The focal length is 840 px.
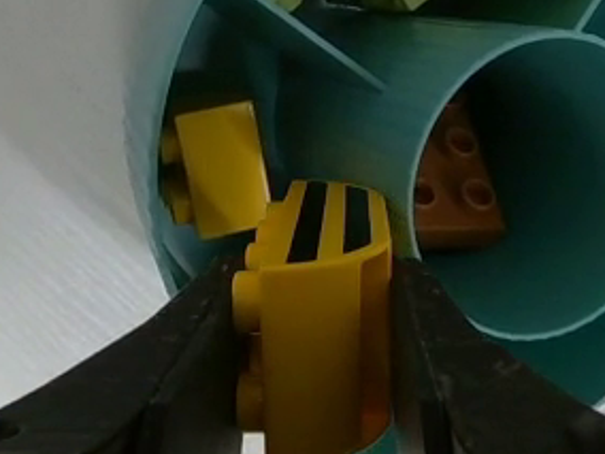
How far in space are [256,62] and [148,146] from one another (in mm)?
64

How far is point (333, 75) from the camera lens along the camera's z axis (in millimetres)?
188

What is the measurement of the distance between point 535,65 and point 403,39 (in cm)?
3.1

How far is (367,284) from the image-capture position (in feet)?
0.416

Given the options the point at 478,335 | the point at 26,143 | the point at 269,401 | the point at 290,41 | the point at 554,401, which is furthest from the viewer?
the point at 26,143

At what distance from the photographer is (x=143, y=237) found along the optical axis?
0.264 m

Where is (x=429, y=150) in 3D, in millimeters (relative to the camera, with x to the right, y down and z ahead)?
(32, -20, 210)

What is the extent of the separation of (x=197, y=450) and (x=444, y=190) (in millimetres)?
120

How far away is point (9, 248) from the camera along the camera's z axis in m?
0.253

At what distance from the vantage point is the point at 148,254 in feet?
0.870

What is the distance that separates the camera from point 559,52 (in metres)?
0.168

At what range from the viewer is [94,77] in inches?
9.70

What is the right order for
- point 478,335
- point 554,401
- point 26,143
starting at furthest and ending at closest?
point 26,143 → point 478,335 → point 554,401

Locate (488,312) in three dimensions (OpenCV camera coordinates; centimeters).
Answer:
(4.0, 1.8, 17.8)

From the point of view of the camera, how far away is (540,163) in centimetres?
20.5

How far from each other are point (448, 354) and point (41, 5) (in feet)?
0.606

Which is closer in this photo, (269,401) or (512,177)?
(269,401)

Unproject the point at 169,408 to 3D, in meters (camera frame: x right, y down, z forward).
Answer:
(-0.013, 0.018, 0.085)

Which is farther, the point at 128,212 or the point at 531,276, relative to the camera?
the point at 128,212

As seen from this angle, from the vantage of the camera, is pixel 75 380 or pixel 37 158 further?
pixel 37 158

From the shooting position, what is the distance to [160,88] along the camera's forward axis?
0.518 feet

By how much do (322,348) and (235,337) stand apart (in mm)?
13

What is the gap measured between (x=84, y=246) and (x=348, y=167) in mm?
113
